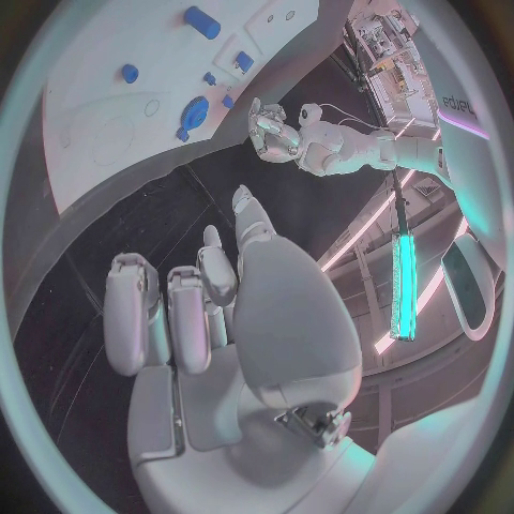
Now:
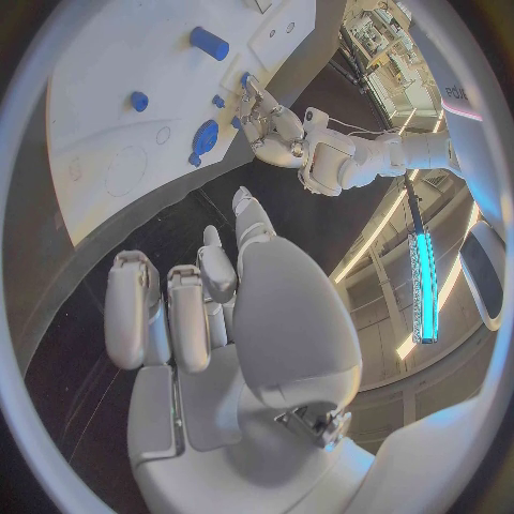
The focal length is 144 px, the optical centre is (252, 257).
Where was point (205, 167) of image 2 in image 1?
[192, 143]
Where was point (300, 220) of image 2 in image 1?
[287, 207]
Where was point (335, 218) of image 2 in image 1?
[322, 210]
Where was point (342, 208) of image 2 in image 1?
[330, 201]
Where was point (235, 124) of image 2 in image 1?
[226, 103]
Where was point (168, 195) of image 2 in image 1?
[154, 168]
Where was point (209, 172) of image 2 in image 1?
[197, 149]
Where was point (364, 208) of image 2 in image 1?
[352, 204]
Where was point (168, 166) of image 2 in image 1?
[155, 139]
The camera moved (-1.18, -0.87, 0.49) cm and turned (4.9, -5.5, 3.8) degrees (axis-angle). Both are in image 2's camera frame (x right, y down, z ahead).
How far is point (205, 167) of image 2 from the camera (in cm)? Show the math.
Same point in image 1: (192, 143)
Lens distortion: too large to triangulate
Estimated depth ≈ 34.2 cm
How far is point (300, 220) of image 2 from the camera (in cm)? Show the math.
Same point in image 1: (287, 207)
Lens distortion: too large to triangulate
Estimated depth ≈ 111.2 cm
